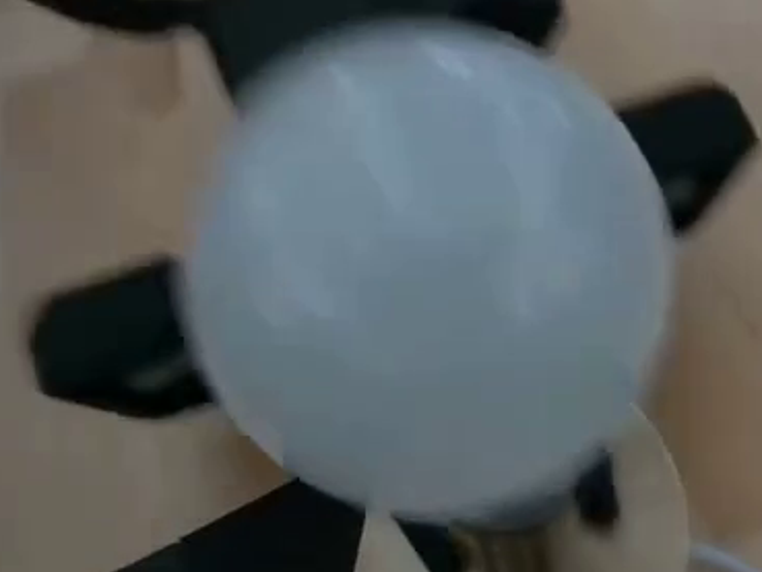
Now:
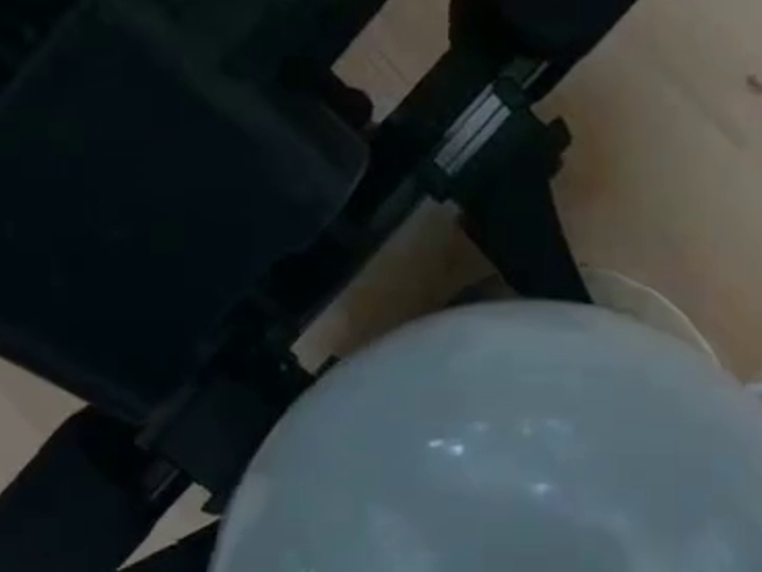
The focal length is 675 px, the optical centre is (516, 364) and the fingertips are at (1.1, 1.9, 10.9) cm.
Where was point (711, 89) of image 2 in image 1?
[753, 314]
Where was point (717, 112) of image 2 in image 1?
[756, 331]
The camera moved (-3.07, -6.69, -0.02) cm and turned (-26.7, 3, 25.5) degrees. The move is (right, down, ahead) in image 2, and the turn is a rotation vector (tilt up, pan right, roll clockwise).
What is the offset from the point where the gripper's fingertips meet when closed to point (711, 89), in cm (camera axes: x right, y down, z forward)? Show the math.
Same point in image 1: (753, 314)
Lens distortion: small
Without the rotation = (753, 314) rotated by (26.7, -3, -25.5) degrees = (627, -142)
Disparity in y = -142 − 89 = -231 px
Pixels from centre = -142 − 364 = -506 px
Depth = (focal length × move down − pixels from centre × move ahead) ÷ disparity = (675 × (-6.69) − (-506) × (-0.02)) ÷ (-231) = (-4515.75 − 10.12) ÷ (-231) = -4525.87 ÷ (-231) = 19.6 cm
Right of the camera = (x − centre x) × depth ÷ focal length = (711 − 516) × 19.6 ÷ 675 = 5.7 cm
Down from the camera = (y − centre y) × depth ÷ focal length = (89 − 364) × 19.6 ÷ 675 = -8.0 cm
Offset = (right, down, depth) − fingertips = (5.7, -8.0, 19.6) − (1.1, 1.9, 10.9) = (4.6, -9.9, 8.7) cm
Between the fingers? no
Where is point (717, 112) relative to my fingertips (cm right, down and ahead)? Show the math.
Same point in image 1: (756, 331)
Lens distortion: small
Without the rotation = (756, 331) rotated by (26.7, -3, -25.5) degrees = (637, -121)
Disparity in y = -121 − 112 = -233 px
Pixels from centre = -121 − 364 = -485 px
Depth = (focal length × move down − pixels from centre × move ahead) ÷ disparity = (675 × (-6.69) − (-485) × (-0.02)) ÷ (-233) = (-4515.75 − 9.7) ÷ (-233) = -4525.45 ÷ (-233) = 19.4 cm
Right of the camera = (x − centre x) × depth ÷ focal length = (717 − 516) × 19.4 ÷ 675 = 5.8 cm
Down from the camera = (y − centre y) × depth ÷ focal length = (112 − 364) × 19.4 ÷ 675 = -7.2 cm
Offset = (right, down, depth) − fingertips = (5.8, -7.2, 19.4) − (1.1, 1.9, 10.9) = (4.7, -9.1, 8.5) cm
Between the fingers? no
